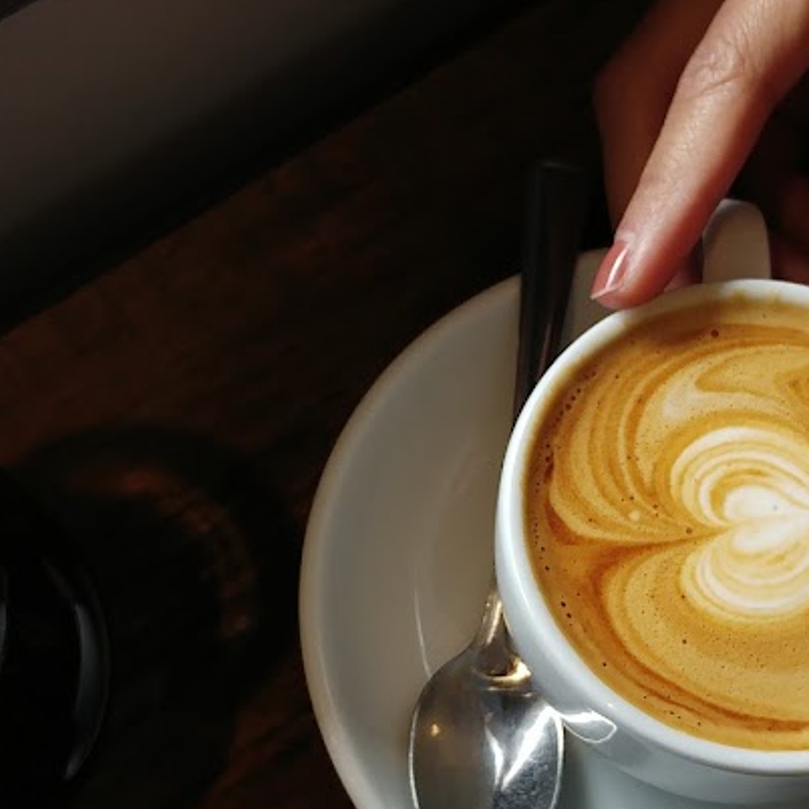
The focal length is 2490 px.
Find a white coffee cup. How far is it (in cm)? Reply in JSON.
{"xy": [642, 723], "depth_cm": 43.2}
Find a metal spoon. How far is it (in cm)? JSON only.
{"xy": [488, 681], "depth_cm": 47.7}
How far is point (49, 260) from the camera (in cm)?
55.0
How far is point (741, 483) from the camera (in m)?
0.457
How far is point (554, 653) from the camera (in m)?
0.438
